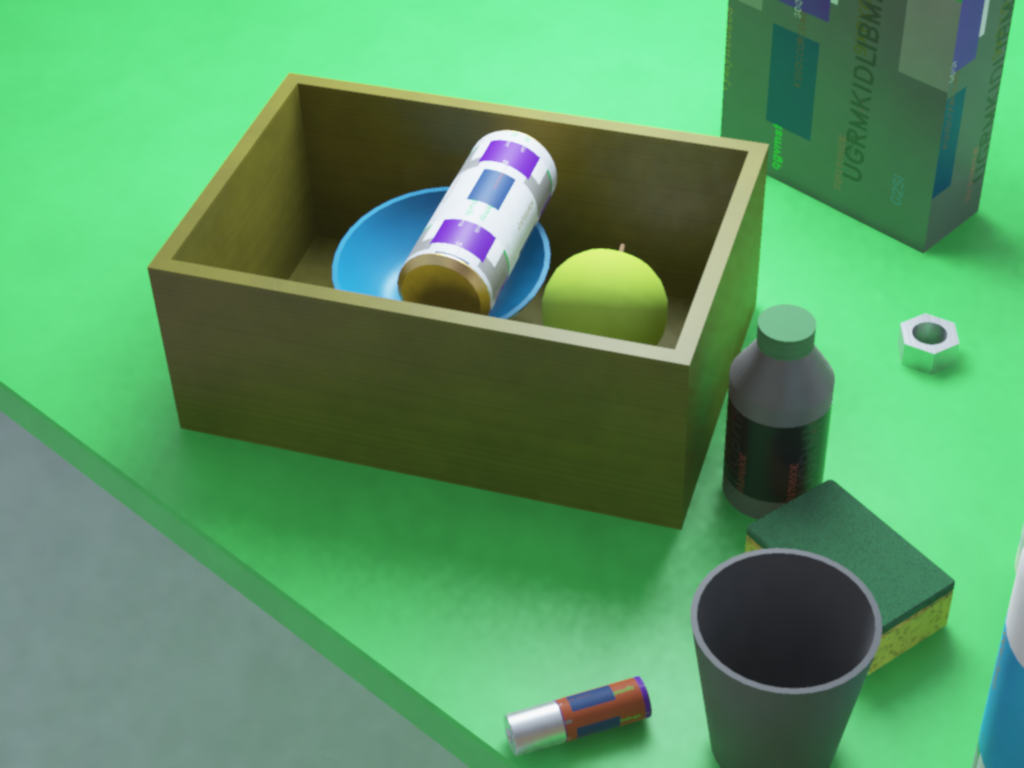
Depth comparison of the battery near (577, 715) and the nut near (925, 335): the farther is the nut.
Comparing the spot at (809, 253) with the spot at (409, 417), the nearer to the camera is the spot at (409, 417).
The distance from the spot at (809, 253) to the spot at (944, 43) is 167 mm.
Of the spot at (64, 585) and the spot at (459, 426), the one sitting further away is the spot at (64, 585).
